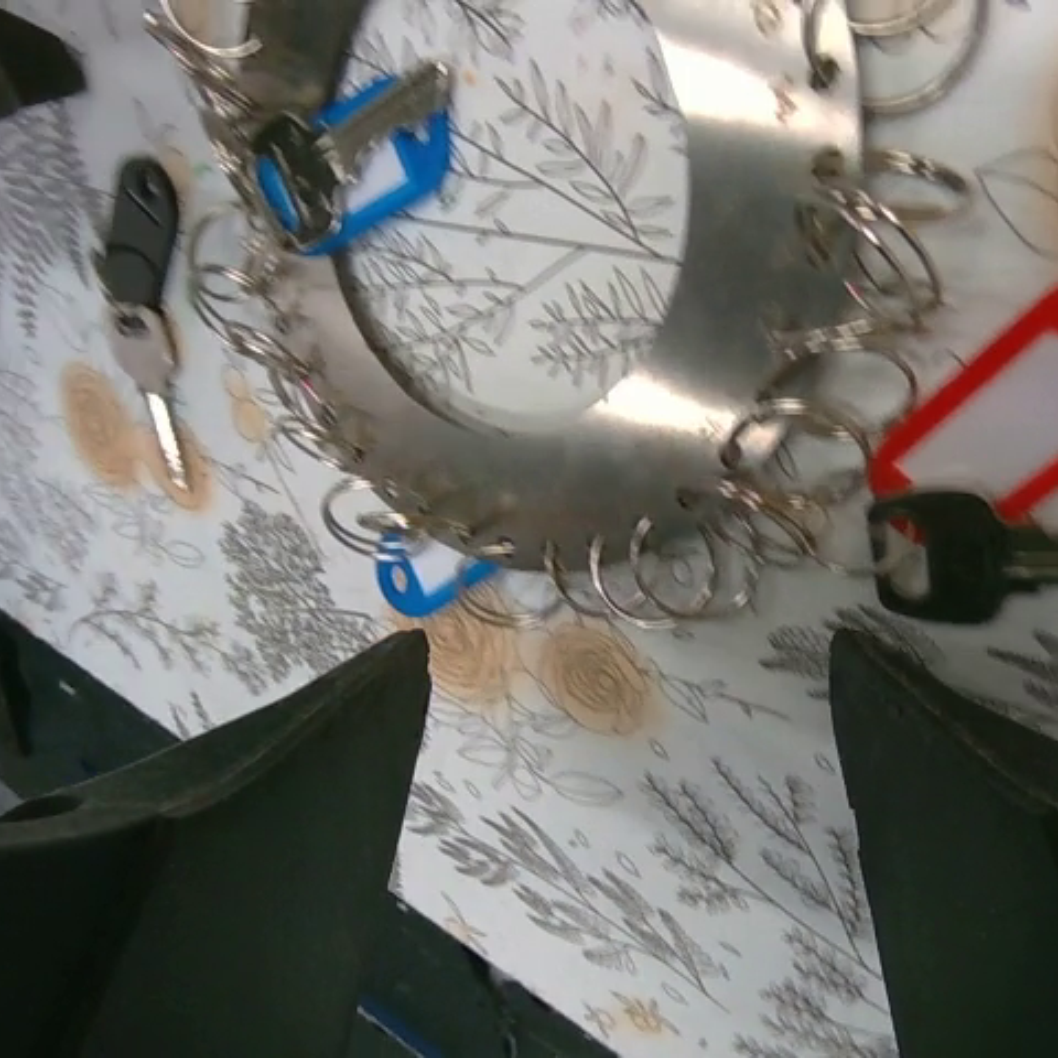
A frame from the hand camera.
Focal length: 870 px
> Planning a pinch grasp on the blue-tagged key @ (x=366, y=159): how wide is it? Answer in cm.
2.4
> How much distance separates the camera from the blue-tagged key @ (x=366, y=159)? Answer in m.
0.168
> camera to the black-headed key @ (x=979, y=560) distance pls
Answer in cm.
13.0
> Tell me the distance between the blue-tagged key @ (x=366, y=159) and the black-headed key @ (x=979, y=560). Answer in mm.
135
